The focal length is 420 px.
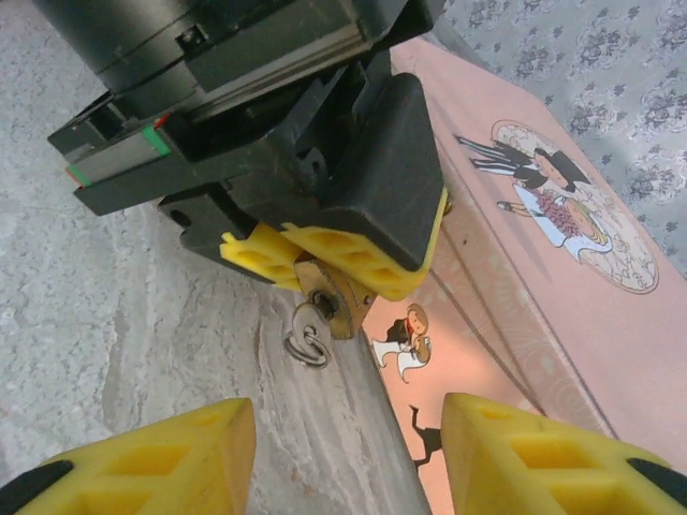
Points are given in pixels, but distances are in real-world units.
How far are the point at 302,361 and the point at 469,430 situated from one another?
0.127 meters

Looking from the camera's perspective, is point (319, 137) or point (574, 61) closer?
point (319, 137)

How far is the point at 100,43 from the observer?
0.075 meters

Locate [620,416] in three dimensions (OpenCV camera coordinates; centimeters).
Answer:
(9.2, 5.3, 13.8)

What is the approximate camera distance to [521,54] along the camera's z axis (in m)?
0.606

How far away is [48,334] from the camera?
15.4cm

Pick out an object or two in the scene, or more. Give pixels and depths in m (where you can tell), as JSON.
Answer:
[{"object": "small silver key", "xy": [308, 341]}, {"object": "brass padlock", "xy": [331, 303], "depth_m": 0.123}]

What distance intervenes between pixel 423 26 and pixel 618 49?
23.39 inches

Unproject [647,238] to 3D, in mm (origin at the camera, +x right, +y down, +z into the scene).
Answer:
(183, -12, 251)

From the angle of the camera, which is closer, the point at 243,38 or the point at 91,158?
the point at 243,38

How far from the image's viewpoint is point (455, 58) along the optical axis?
25.8 centimetres

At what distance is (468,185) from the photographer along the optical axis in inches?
6.61

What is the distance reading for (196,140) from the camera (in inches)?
3.41

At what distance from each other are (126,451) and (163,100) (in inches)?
2.54

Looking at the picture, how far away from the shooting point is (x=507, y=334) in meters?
0.153

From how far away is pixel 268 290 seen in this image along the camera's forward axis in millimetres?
209

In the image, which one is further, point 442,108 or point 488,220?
point 442,108

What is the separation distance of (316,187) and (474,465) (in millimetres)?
59
